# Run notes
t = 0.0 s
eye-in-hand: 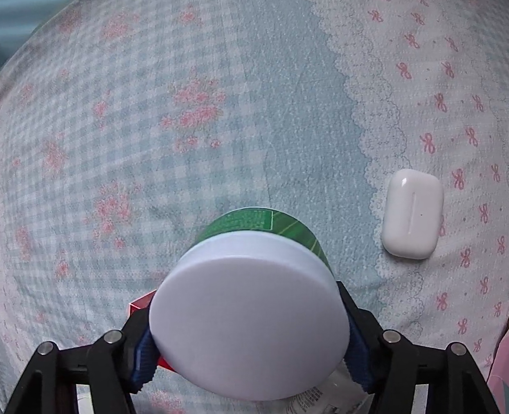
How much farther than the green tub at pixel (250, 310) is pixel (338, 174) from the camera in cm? 9.0
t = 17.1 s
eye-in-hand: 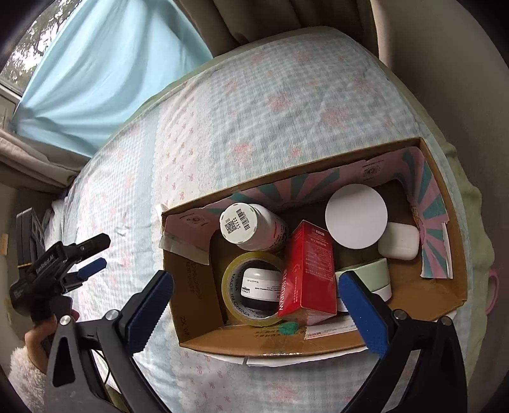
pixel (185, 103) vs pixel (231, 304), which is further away pixel (185, 103)
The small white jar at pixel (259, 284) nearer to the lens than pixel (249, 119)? Yep
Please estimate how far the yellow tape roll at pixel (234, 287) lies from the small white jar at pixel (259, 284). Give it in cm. 4.6
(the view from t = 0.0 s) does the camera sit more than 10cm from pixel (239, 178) Yep
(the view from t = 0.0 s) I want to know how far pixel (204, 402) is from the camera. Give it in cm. 17.2
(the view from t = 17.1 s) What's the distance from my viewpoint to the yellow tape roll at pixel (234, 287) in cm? 24.2
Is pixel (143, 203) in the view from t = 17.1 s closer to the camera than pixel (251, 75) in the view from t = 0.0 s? Nope
